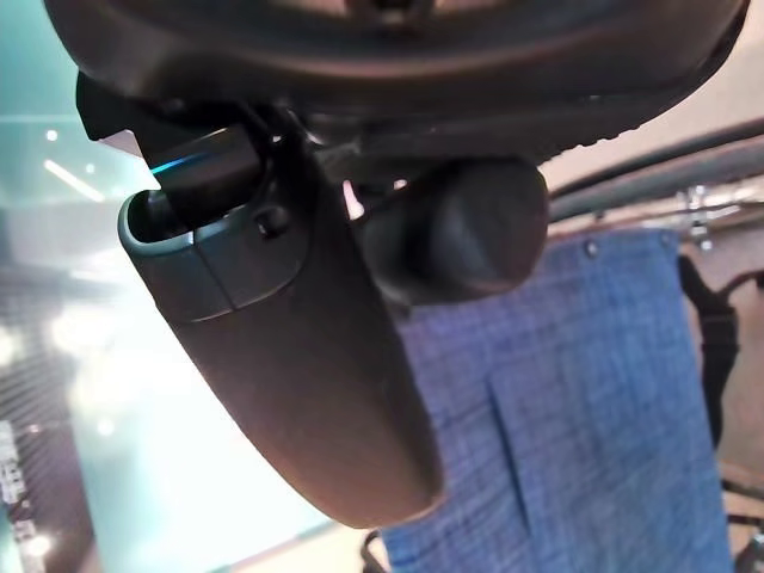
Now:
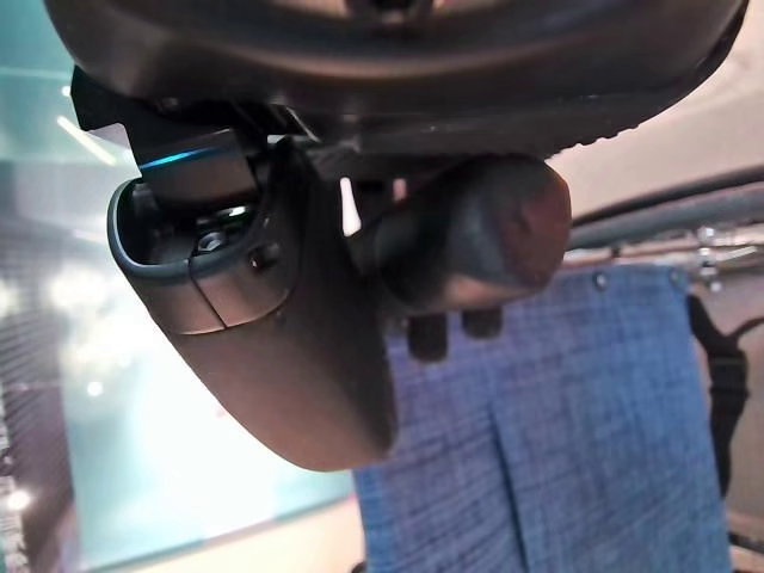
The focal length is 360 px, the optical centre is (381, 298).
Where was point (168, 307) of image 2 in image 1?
on the gripper
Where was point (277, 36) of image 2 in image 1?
on the gripper
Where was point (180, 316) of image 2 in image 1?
on the gripper
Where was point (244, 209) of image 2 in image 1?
moved
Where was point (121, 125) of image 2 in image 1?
on the gripper
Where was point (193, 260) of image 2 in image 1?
on the gripper
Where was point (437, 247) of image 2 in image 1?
moved
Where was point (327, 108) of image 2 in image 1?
on the gripper
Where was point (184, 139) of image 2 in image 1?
on the gripper
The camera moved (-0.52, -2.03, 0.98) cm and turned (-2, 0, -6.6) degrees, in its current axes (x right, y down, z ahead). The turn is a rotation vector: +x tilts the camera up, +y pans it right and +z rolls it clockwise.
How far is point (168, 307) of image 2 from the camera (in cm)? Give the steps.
Same point in image 1: it moves with the camera, so can't triangulate
Estimated depth ≈ 6.2 cm
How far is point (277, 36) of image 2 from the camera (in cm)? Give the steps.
Same point in image 1: it moves with the camera, so can't triangulate
Estimated depth ≈ 4.2 cm
